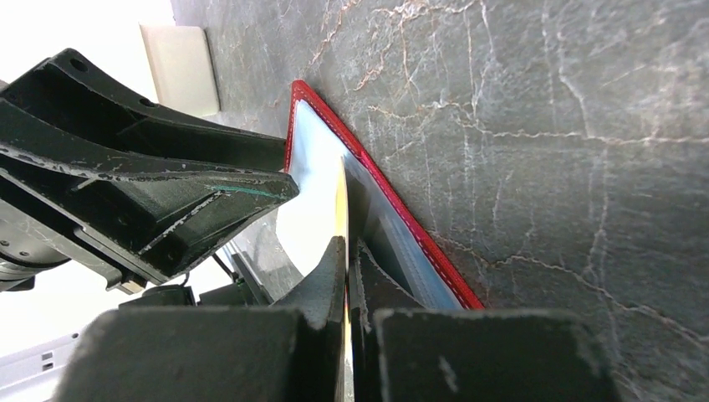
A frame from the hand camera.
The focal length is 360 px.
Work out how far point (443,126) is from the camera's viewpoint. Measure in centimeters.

Around 10 centimeters.

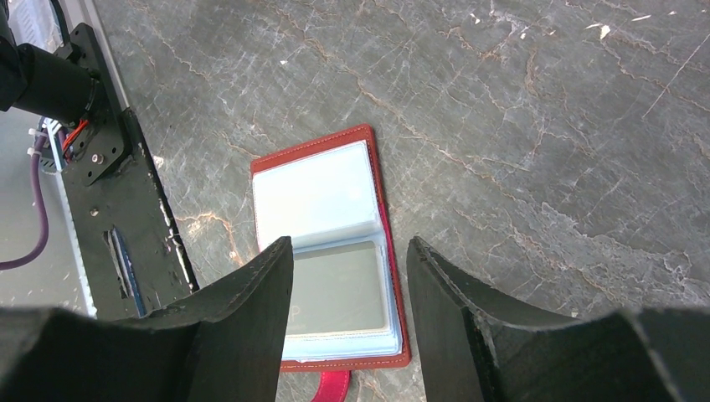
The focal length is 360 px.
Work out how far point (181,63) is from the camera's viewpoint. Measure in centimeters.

Around 35 centimeters.

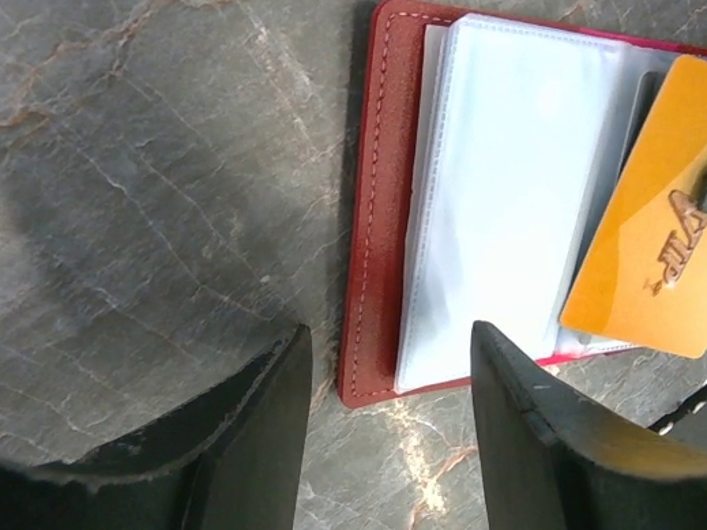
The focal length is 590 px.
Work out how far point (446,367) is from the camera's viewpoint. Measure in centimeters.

Around 17 centimeters.

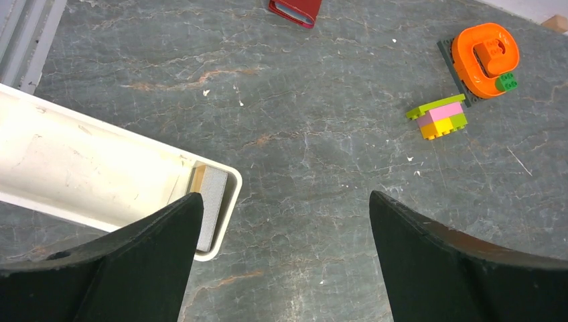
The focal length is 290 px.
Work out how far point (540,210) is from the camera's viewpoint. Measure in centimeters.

Around 50 centimeters.

